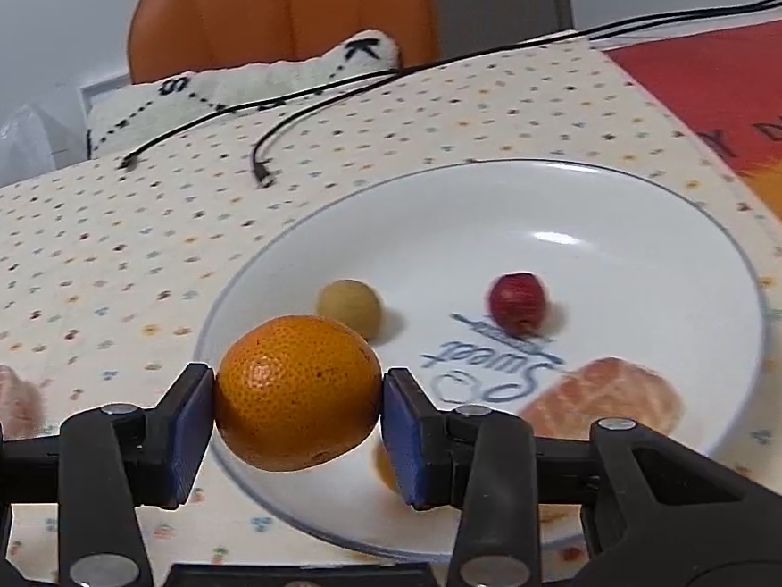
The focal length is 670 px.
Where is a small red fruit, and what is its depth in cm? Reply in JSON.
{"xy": [517, 301], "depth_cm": 24.3}
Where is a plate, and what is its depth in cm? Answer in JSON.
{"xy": [640, 203], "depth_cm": 25.5}
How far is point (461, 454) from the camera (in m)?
0.095
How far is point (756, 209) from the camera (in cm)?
27.1
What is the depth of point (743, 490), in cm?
6.4
